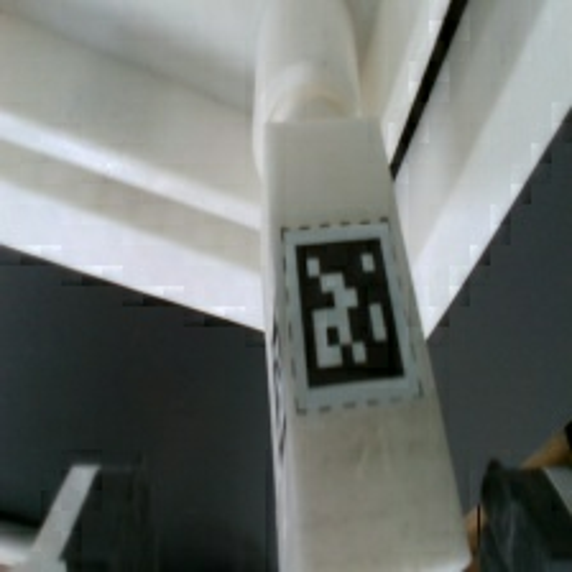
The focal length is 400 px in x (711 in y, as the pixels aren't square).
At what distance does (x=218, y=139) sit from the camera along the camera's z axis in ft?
0.462

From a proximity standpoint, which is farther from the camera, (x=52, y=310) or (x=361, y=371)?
(x=52, y=310)

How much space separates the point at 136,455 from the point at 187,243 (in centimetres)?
17.7

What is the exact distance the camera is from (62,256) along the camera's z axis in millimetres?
147

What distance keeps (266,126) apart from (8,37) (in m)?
0.096

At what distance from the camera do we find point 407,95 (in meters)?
0.114

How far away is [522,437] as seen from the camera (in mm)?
268

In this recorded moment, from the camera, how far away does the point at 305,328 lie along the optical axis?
0.272 ft

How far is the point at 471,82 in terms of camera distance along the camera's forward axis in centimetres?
12.3

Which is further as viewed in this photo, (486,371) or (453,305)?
(486,371)

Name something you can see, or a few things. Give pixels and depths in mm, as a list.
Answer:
- leg [346,486]: 73 mm
- panel [128,180]: 132 mm

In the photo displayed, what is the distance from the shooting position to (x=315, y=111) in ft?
0.357

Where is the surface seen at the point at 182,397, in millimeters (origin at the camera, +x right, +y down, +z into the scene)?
(-66, 40, 249)

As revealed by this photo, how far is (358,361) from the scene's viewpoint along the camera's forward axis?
0.266 ft

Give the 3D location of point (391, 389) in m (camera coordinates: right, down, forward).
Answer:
(0.020, 0.012, 0.080)

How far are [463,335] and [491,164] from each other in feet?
0.337

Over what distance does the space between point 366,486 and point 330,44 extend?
7.2 cm

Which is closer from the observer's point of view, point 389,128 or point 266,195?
point 266,195
